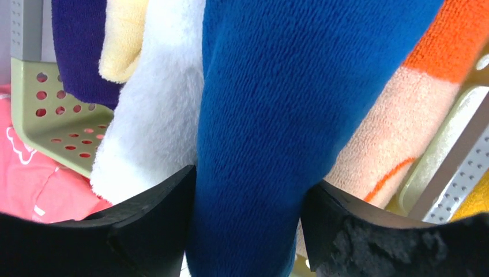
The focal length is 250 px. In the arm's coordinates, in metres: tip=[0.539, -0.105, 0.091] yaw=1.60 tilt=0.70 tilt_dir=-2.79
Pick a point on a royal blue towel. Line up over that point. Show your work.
Royal blue towel: pixel (271, 115)
Spot straight below the gripper: (245, 170)
Error right in the image ≈ 0.023 m
Error up in the image ≈ 0.038 m
Image right, in the arm's axes = (cos(yaw), sin(yaw)) = (cos(1.60), sin(1.60)) = (-0.029, 1.000)
Image up, in the arm's axes = (-sin(yaw), cos(yaw)) = (-1.000, -0.029)
Move = error right · image right + error up · image up = 0.023 · (-0.029, 1.000) + 0.038 · (-1.000, -0.029) = (-0.039, 0.022) m
Goal = tip + move = (0.539, -0.105) + (-0.039, 0.022) = (0.500, -0.083) m
Length of the move = √((-0.039)² + 0.022²) = 0.045 m
Lined up to begin with (within 0.02 m)? 0.045 ≥ 0.02, so no
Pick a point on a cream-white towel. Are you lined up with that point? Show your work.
Cream-white towel: pixel (155, 115)
Spot straight below the gripper: (245, 170)
Error right in the image ≈ -0.048 m
Error up in the image ≈ 0.032 m
Image right, in the arm's axes = (cos(yaw), sin(yaw)) = (cos(1.60), sin(1.60)) = (-0.029, 1.000)
Image up, in the arm's axes = (-sin(yaw), cos(yaw)) = (-1.000, -0.029)
Move = error right · image right + error up · image up = -0.048 · (-0.029, 1.000) + 0.032 · (-1.000, -0.029) = (-0.031, -0.049) m
Goal = tip + move = (0.539, -0.105) + (-0.031, -0.049) = (0.508, -0.154) m
Length of the move = √((-0.031)² + (-0.049)²) = 0.058 m
Lined up (within 0.02 m)? 0.058 ≥ 0.02, so no
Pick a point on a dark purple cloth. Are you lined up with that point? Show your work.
Dark purple cloth: pixel (78, 46)
Spot straight below the gripper: (245, 170)
Error right in the image ≈ -0.124 m
Error up in the image ≈ 0.076 m
Image right, in the arm's axes = (cos(yaw), sin(yaw)) = (cos(1.60), sin(1.60)) = (-0.029, 1.000)
Image up, in the arm's axes = (-sin(yaw), cos(yaw)) = (-1.000, -0.029)
Move = error right · image right + error up · image up = -0.124 · (-0.029, 1.000) + 0.076 · (-1.000, -0.029) = (-0.072, -0.126) m
Goal = tip + move = (0.539, -0.105) + (-0.072, -0.126) = (0.467, -0.231) m
Length of the move = √((-0.072)² + (-0.126)²) = 0.145 m
Lined up (within 0.02 m)? 0.145 ≥ 0.02, so no
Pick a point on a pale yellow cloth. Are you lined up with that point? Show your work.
Pale yellow cloth: pixel (124, 34)
Spot straight below the gripper: (245, 170)
Error right in the image ≈ -0.076 m
Error up in the image ≈ 0.079 m
Image right, in the arm's axes = (cos(yaw), sin(yaw)) = (cos(1.60), sin(1.60)) = (-0.029, 1.000)
Image up, in the arm's axes = (-sin(yaw), cos(yaw)) = (-1.000, -0.029)
Move = error right · image right + error up · image up = -0.076 · (-0.029, 1.000) + 0.079 · (-1.000, -0.029) = (-0.077, -0.078) m
Goal = tip + move = (0.539, -0.105) + (-0.077, -0.078) = (0.462, -0.183) m
Length of the move = √((-0.077)² + (-0.078)²) = 0.110 m
Lined up (within 0.02 m)? 0.110 ≥ 0.02, so no
